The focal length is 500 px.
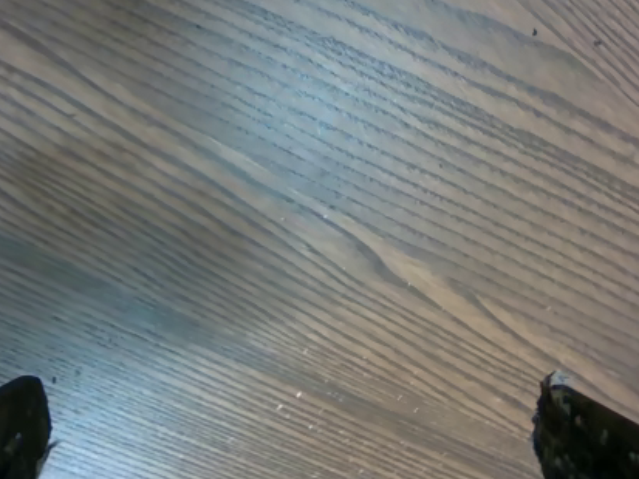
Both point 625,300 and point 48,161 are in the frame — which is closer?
point 48,161

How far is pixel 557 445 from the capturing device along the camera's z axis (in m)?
0.090

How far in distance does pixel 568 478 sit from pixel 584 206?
0.205 meters

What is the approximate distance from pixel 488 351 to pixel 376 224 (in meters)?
0.096

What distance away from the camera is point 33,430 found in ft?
0.292

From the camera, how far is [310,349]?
239 millimetres

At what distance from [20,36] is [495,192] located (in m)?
0.212

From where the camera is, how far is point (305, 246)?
0.225 m

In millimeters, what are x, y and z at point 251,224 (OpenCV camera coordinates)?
(-30, -6, 216)

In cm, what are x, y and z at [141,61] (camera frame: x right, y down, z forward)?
(-6.8, -6.9, 18.9)

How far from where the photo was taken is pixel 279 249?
22.2 centimetres

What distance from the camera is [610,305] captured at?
28.2 cm

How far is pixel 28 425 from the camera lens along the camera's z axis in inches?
3.42

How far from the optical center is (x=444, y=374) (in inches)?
10.37

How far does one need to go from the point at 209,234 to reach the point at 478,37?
14.6 cm

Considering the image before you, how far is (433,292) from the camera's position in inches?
9.82

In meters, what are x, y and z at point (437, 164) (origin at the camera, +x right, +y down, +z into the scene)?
(0.054, -0.035, 0.233)

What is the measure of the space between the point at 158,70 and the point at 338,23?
0.075 metres

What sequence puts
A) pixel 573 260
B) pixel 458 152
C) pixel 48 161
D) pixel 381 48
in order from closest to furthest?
pixel 48 161, pixel 381 48, pixel 458 152, pixel 573 260

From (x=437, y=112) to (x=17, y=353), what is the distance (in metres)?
0.208

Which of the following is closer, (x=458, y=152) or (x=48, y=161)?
(x=48, y=161)

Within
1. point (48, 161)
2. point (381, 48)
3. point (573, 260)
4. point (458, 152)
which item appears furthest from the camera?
point (573, 260)
